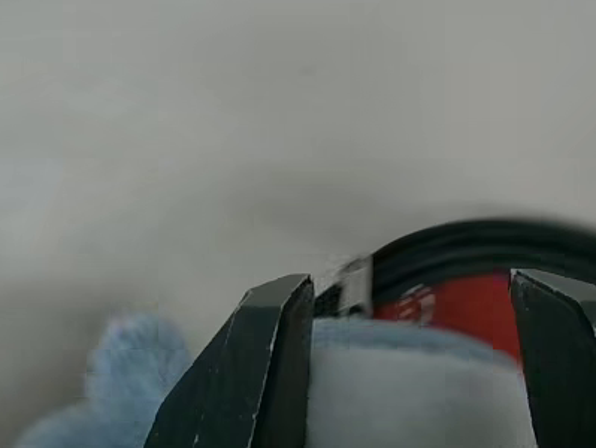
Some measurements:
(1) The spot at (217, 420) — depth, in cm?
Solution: 6.5 cm
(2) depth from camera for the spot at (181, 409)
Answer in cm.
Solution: 6.8 cm
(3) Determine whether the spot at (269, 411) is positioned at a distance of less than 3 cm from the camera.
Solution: No
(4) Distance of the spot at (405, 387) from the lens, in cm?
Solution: 9.7 cm
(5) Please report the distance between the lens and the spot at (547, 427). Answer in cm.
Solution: 8.1 cm
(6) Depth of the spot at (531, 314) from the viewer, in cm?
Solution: 8.9 cm
